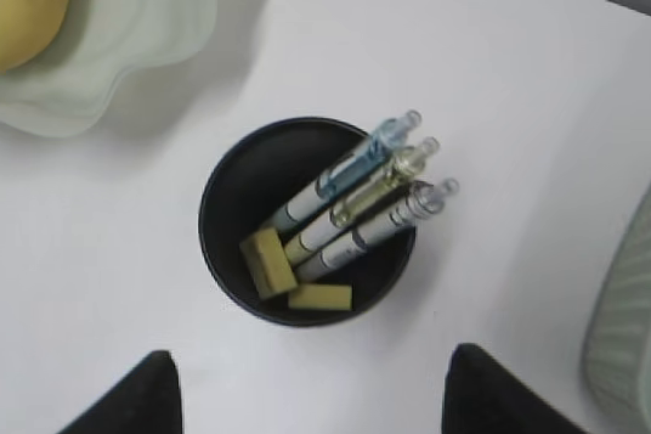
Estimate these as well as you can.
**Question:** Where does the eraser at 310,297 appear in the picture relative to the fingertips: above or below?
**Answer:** Above.

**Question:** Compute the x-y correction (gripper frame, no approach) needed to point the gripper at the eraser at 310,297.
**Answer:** 0.1 centimeters to the right and 5.9 centimeters down.

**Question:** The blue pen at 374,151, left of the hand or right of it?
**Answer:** Right.

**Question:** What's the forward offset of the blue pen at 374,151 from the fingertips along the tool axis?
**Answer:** ~11.5 centimeters.

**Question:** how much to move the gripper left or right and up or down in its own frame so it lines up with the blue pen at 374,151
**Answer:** 2.5 centimeters to the right and 2.3 centimeters up.

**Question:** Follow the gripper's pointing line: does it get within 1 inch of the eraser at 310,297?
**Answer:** No.

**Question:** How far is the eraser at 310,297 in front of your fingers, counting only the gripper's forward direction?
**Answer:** ~15.9 centimeters.

